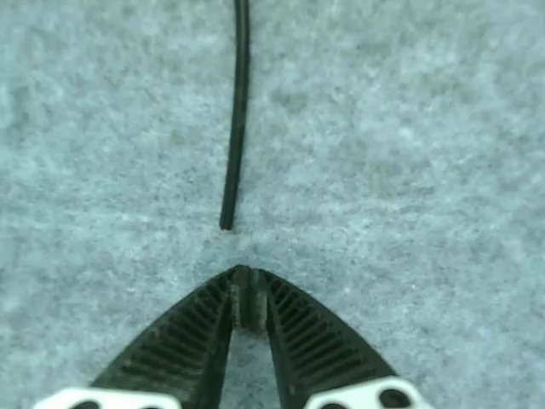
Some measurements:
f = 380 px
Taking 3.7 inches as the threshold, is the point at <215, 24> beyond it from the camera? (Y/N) Y
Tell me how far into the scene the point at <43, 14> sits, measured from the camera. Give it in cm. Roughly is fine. Roughly 13 centimeters.
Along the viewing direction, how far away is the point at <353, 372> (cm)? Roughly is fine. It's 8 centimeters away.
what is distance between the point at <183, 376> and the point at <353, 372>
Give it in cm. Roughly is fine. It comes to 4 centimeters.
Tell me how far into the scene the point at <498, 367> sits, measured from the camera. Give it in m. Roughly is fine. It's 0.14 meters away.
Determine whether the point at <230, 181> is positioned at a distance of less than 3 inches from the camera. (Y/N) N
